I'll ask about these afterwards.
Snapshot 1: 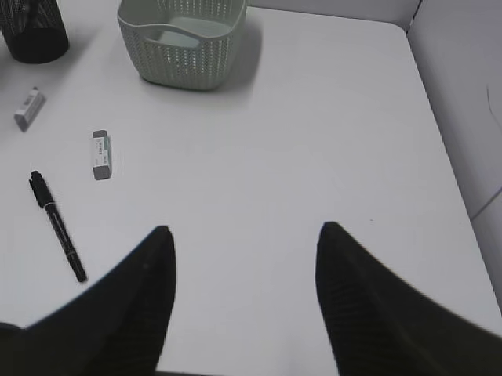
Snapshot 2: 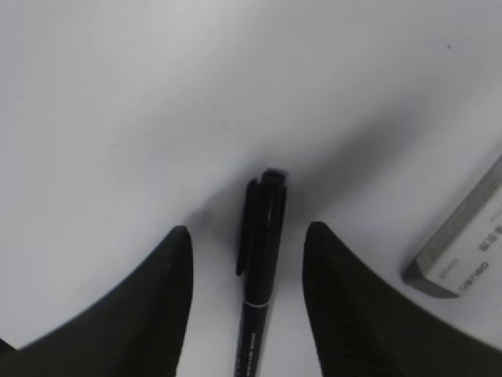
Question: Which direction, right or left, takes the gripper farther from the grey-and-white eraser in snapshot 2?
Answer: left

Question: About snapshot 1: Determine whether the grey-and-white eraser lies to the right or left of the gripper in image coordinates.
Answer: left

